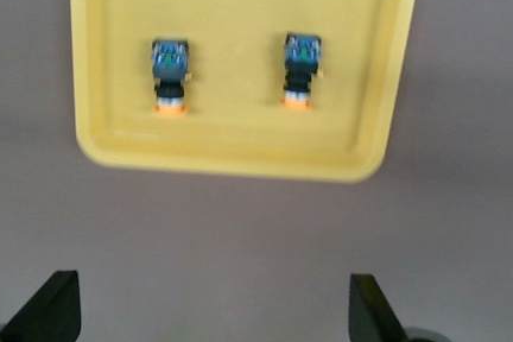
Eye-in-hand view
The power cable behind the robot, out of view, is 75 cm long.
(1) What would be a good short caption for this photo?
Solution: Two little multicoloured objects rest in a yellow tray in front of a gripper.
(2) In the tool frame, what is the left/right and up/down move toward the tray seen at (x=111, y=10), in centimetres?
Solution: left: 13.0; up: 13.4
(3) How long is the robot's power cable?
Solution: The power cable is 75 cm long.
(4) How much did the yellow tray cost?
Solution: I can't tell the tray's price from a photo.
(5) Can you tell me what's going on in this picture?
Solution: Two small blue, black, white and orange objects sit in a yellow tray on a grey surface, with two dark gripper fingers showing at the bottom edge.
